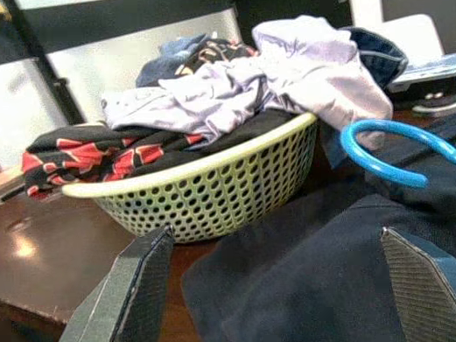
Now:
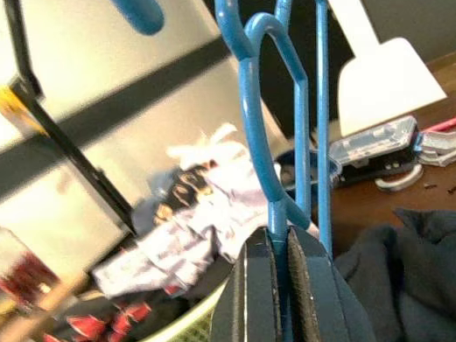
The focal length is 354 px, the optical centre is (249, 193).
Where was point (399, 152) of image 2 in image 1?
[447, 82]
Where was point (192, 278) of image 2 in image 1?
[227, 125]
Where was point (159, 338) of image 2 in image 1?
[187, 171]
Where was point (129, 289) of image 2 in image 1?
[143, 122]
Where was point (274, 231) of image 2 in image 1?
moved
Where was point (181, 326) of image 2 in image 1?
[219, 162]
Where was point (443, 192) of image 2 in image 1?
out of view
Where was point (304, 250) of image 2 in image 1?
on the gripper
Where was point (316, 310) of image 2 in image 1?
on the gripper
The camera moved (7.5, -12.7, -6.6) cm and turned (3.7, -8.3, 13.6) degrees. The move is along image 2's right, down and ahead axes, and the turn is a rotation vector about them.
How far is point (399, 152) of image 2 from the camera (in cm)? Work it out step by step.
Match in image 1: (447, 82)
Lens distortion: small
With the camera's turn undone = (447, 82) rotated by (-3.7, 8.3, -13.6) degrees = (482, 45)
Shift in y = 45 - 152 = -107 px
Pixels from centre = 45 - 193 = -148 px
Depth = (focal length * move down - pixels from centre * move ahead) / shift = (354 * (-12.7) - (-148) * (-6.6)) / (-107) = (-4495.8 - 976.8) / (-107) = -5472.6 / (-107) = 51.1 cm
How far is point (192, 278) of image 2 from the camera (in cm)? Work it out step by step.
Match in image 1: (227, 125)
Lens distortion: small
With the camera's turn undone = (227, 125) rotated by (-3.7, 8.3, -13.6) degrees = (265, 149)
Shift in y = 149 - 278 = -129 px
Pixels from centre = 149 - 193 = -44 px
Depth = (focal length * move down - pixels from centre * move ahead) / shift = (354 * (-12.7) - (-44) * (-6.6)) / (-129) = (-4495.8 - 290.4) / (-129) = -4786.2 / (-129) = 37.1 cm
